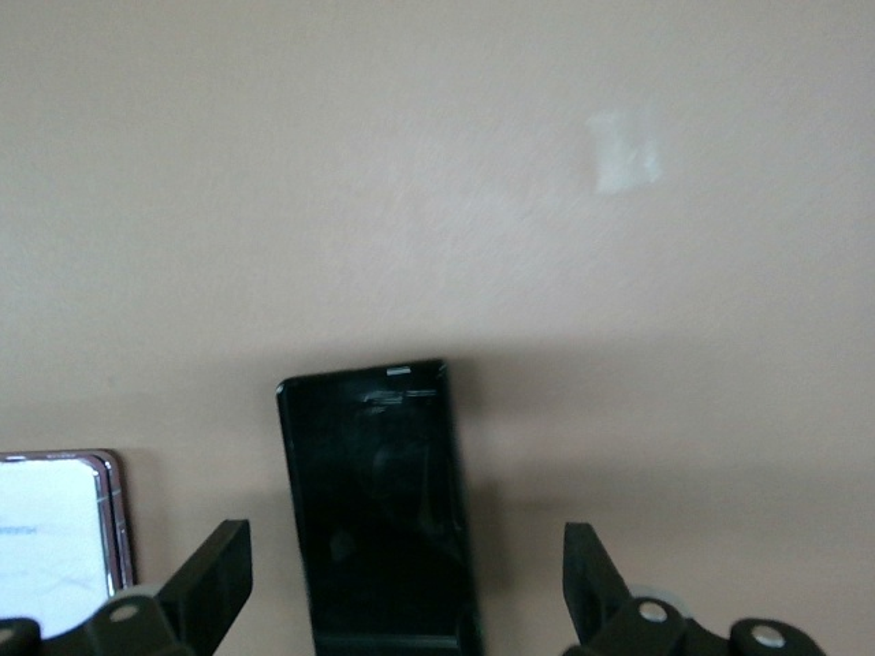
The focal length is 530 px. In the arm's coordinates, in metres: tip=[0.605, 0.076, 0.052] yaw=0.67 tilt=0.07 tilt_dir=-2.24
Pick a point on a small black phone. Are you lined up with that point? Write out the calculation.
Small black phone: at (372, 451)
Going straight down, the gripper lands at: (422, 482)
Gap right in the picture: about -0.020 m
Gap up in the picture: about 0.012 m
Picture right, in the arm's axes = (cos(yaw), sin(yaw)) = (cos(0.67), sin(0.67)) = (0.784, 0.621)
Picture up, in the arm's axes = (-sin(yaw), cos(yaw)) = (-0.621, 0.784)
Move = gap right * picture right + gap up * picture up = -0.020 * (0.784, 0.621) + 0.012 * (-0.621, 0.784) = (-0.023, -0.003) m
Target = tip + move = (0.605, 0.076) + (-0.023, -0.003) = (0.582, 0.073) m
Distance to move = sqrt((-0.023)^2 + (-0.003)^2) = 0.023 m
Lined up (within 0.02 m)? 0.023 >= 0.02, so no
